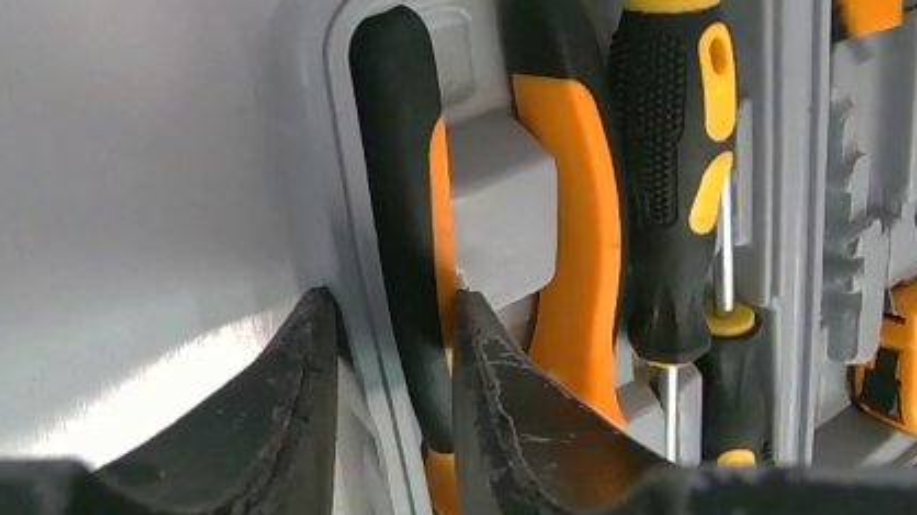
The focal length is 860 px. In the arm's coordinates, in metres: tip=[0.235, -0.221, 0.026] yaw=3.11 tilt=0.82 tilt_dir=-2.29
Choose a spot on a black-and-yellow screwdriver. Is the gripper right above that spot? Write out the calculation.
Black-and-yellow screwdriver: at (672, 47)
Going straight down, the gripper lands at: (394, 313)
Offset right in the picture ≈ 0.051 m
Offset up in the picture ≈ 0.045 m
Picture right, in the arm's axes = (cos(yaw), sin(yaw)) = (cos(3.11), sin(3.11)) = (-1.000, 0.032)
Picture up, in the arm's axes = (-sin(yaw), cos(yaw)) = (-0.032, -1.000)
Move = offset right × picture right + offset up × picture up = 0.051 × (-1.000, 0.032) + 0.045 × (-0.032, -1.000) = (-0.052, -0.043) m
New position = tip + move = (0.235, -0.221) + (-0.052, -0.043) = (0.183, -0.264) m
Length of the move = √((-0.052)² + (-0.043)²) = 0.067 m
Lined up (within 0.02 m)? 0.067 ≥ 0.02, so no
